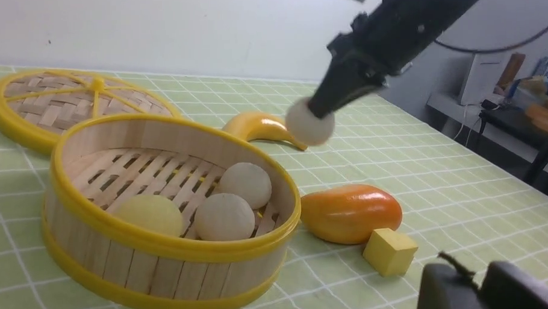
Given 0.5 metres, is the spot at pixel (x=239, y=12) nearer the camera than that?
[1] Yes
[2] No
2
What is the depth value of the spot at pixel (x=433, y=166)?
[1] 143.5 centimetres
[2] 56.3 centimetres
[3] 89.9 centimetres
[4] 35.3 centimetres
3
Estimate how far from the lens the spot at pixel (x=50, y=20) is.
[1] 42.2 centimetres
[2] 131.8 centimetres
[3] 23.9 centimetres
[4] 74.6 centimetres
4
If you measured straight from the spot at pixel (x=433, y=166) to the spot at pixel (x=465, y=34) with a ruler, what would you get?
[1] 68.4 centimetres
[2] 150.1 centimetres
1
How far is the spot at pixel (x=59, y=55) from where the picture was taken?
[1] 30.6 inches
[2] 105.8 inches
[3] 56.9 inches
1
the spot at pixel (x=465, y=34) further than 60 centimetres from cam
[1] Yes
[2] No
1
